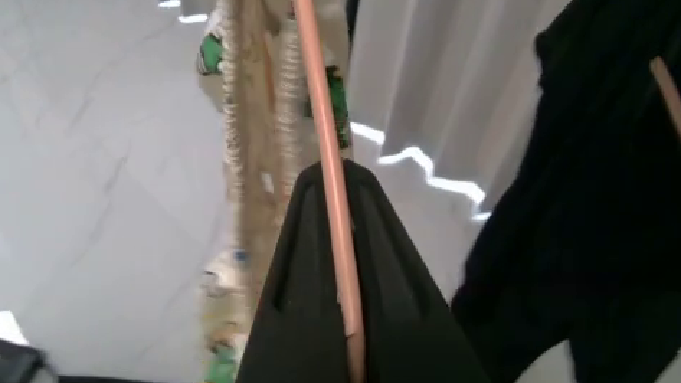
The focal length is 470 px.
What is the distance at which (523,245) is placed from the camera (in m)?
0.70

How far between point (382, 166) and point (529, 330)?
3.302 ft

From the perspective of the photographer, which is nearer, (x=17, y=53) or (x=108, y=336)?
(x=108, y=336)

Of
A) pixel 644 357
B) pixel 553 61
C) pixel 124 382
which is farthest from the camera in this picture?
pixel 124 382

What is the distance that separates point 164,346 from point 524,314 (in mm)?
839

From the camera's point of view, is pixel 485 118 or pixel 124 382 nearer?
pixel 124 382

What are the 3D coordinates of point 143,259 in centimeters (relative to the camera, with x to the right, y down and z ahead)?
(-55.1, 19.1, 125.8)

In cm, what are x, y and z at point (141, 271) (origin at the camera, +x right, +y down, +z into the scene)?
(-54.4, 21.9, 123.5)

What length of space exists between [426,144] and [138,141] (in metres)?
0.99

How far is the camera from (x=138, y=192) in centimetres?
140.8

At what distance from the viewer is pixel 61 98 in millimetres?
1640

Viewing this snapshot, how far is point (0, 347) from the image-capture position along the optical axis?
3.358ft

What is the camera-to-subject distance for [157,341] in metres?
1.11

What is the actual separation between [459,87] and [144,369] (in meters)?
1.17

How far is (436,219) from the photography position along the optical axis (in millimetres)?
1484

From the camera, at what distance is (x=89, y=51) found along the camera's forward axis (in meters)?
1.84

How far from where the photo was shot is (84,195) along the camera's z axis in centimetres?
136.8

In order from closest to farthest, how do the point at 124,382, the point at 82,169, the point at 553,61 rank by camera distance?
the point at 553,61 → the point at 124,382 → the point at 82,169

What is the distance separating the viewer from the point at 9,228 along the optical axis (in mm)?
1259

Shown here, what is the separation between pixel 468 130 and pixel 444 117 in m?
0.09

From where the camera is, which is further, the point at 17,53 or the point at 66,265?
the point at 17,53

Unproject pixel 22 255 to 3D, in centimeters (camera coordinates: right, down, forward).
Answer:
(-88.1, 17.9, 120.6)

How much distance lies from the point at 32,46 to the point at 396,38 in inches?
59.61
